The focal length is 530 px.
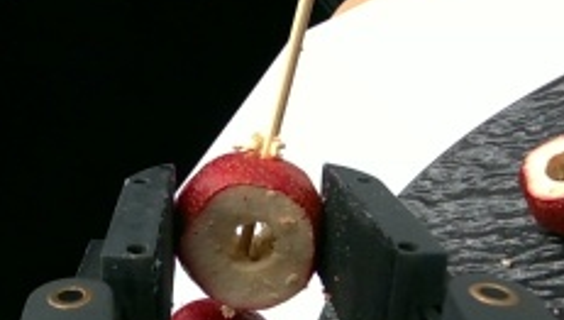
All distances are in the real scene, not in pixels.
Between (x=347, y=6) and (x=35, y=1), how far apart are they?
0.86 metres

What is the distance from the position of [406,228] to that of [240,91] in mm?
1431

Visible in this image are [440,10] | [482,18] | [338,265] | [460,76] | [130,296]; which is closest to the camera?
[130,296]

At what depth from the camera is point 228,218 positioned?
96mm

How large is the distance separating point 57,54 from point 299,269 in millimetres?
1228

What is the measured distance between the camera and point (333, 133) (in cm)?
36.3

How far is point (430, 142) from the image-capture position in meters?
0.28

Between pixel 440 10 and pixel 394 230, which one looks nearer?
pixel 394 230

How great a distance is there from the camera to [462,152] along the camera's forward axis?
215mm

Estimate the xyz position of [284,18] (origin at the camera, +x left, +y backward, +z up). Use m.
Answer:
(-0.001, -1.608, 0.419)

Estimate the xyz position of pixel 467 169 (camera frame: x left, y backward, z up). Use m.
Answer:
(-0.068, -0.209, -0.004)

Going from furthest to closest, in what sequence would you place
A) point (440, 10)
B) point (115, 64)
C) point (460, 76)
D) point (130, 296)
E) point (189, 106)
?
point (189, 106), point (115, 64), point (440, 10), point (460, 76), point (130, 296)

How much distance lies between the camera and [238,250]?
97mm

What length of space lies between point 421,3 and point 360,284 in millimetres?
374

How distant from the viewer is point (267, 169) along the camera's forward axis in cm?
10.1

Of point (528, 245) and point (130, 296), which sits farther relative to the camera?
point (528, 245)

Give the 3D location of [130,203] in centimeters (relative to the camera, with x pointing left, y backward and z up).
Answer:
(2.6, -8.8, -0.8)

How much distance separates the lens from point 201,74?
142.1cm

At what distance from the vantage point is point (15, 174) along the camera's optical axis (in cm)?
109.4

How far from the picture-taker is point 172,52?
1373 millimetres

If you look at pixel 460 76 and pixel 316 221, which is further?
pixel 460 76

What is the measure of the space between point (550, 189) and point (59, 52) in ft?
3.95

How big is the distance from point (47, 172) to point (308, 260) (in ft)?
3.85
